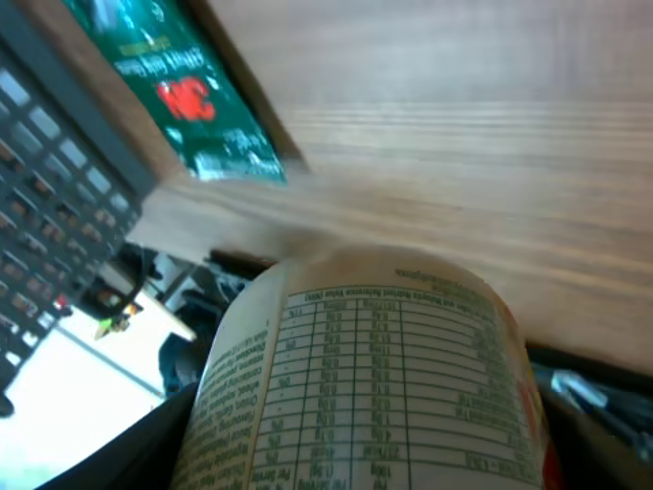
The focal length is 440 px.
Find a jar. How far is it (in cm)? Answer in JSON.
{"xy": [376, 381], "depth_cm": 6.4}
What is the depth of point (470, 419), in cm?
6.5
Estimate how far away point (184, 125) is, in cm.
34.8
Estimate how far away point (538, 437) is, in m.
0.07
